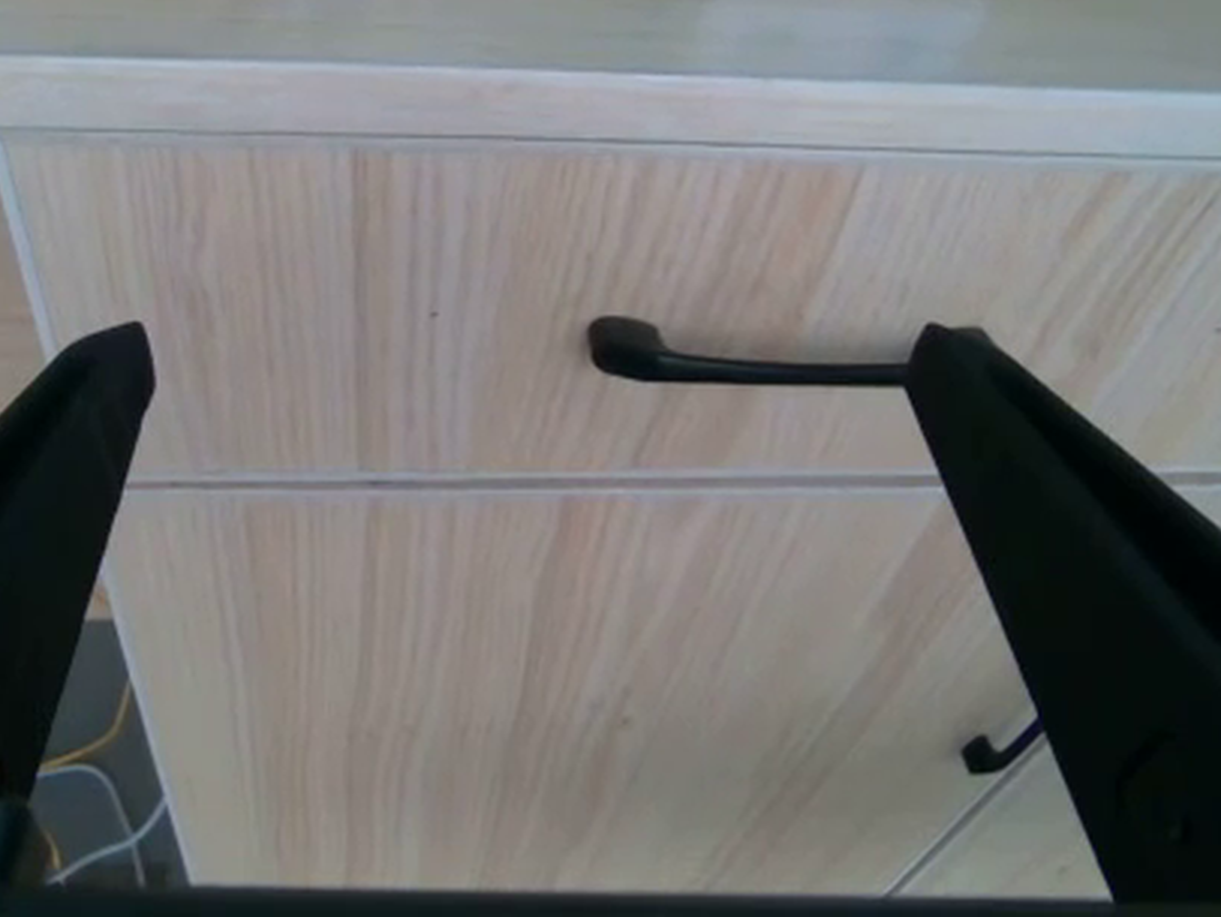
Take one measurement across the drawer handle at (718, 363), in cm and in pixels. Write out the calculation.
Real size ≈ 8.1 cm
Opposite edges: (588, 341), (852, 387)
Apparent size = sqrt((852 - 588)^2 + (387 - 341)^2) = 268 px
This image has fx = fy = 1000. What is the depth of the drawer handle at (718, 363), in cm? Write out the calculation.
Depth = focal length * real size / apparent size = 1000 * 8.1 / 268 = 30.2 cm
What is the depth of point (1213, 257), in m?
0.290
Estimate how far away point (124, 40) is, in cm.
23.7
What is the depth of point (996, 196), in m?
0.268
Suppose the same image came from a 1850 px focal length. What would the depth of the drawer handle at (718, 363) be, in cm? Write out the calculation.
Depth = focal length * real size / apparent size = 1850 * 8.1 / 268 = 55.9 cm
